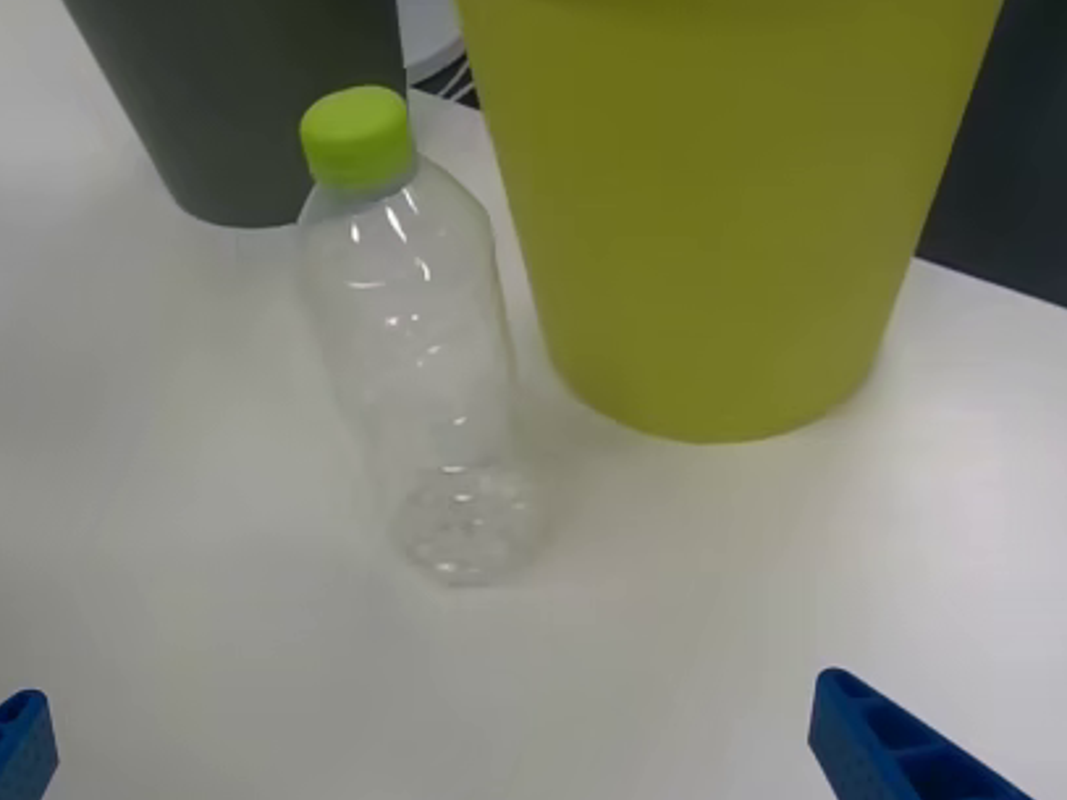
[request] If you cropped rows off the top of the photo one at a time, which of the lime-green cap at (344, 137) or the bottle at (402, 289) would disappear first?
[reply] the lime-green cap
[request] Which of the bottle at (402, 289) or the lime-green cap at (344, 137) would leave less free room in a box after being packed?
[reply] the bottle
